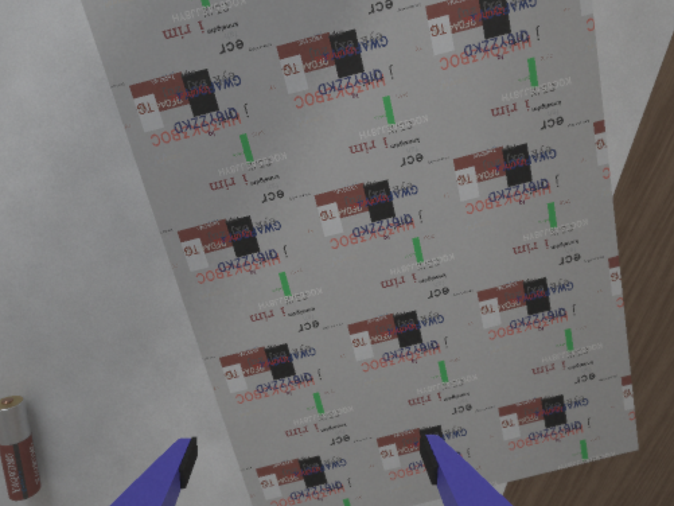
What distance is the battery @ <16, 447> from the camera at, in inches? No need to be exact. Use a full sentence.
In camera coordinates, the battery @ <16, 447> has a depth of 9 in.

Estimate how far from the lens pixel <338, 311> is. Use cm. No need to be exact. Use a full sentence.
The z-distance from the camera to pixel <338, 311> is 23 cm.

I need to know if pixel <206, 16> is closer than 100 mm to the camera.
no

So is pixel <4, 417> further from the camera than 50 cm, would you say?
no

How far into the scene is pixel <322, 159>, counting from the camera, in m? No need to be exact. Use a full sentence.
From the viewpoint of this photo, pixel <322, 159> is 0.22 m away.

